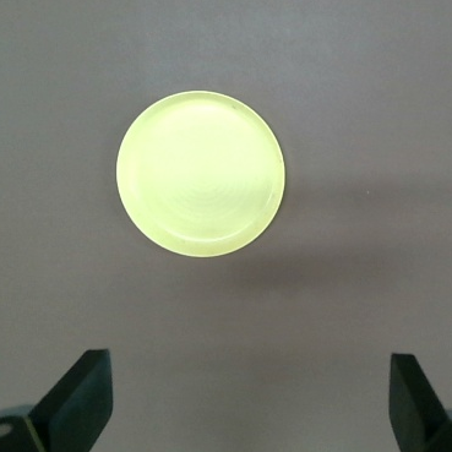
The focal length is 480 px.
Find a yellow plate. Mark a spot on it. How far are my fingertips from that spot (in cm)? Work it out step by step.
Where the fingertips would meet: pixel (254, 363), depth: about 16.4 cm
Yellow plate: pixel (200, 158), depth: about 53.5 cm
Ahead = object depth - fingertip depth = 53.5 - 16.4 = 37.1 cm
Right of the fingertips: about -8.6 cm
Down from the fingertips: about -9.6 cm
Straight-line distance = sqrt(ahead^2 + right^2 + down^2) = sqrt(37.1^2 + (-8.6)^2 + (-9.6)^2) = 39.3 cm
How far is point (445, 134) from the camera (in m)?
0.537
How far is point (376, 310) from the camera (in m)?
0.571
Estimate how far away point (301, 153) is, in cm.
53.8
